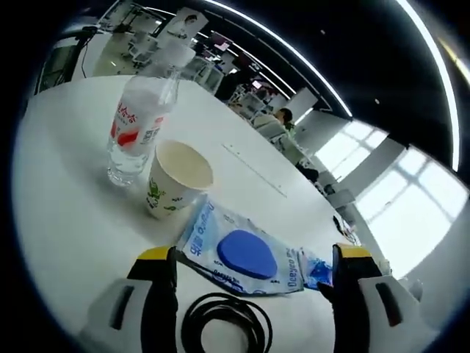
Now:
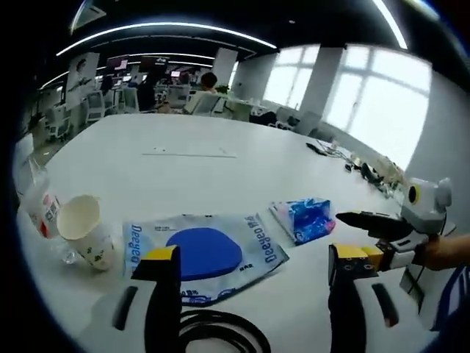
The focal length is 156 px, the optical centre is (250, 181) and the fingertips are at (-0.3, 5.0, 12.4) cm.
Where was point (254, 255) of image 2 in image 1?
[282, 276]
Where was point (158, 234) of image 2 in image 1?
[225, 222]
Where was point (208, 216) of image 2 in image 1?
[263, 231]
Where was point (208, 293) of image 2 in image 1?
[245, 287]
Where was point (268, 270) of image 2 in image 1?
[287, 291]
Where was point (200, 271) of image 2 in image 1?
[245, 268]
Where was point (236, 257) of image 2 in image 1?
[272, 271]
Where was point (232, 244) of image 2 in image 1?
[272, 260]
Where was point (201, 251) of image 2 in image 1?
[252, 254]
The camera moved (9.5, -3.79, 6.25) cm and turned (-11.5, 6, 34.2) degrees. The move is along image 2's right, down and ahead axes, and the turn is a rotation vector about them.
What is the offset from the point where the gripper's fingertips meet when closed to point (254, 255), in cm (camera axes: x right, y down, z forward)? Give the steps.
Same point in image 1: (282, 276)
Lens distortion: too large to triangulate
Estimated depth ≈ 20.3 cm
Right of the camera ≈ 0.6 cm
Down from the camera ≈ 10.4 cm
Offset = (right, down, depth) − fingertips = (0.6, 10.4, 20.3) − (-0.3, 5.0, 12.4) = (0.9, 5.4, 7.9) cm
Between the fingers? no
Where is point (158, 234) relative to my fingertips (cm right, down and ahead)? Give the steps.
Same point in image 1: (225, 222)
Lens distortion: too large to triangulate
Estimated depth ≈ 18.4 cm
Right of the camera ≈ -13.0 cm
Down from the camera ≈ 7.4 cm
Offset = (right, down, depth) − fingertips = (-13.0, 7.4, 18.4) − (-0.3, 5.0, 12.4) = (-12.7, 2.4, 6.0) cm
Between the fingers? no
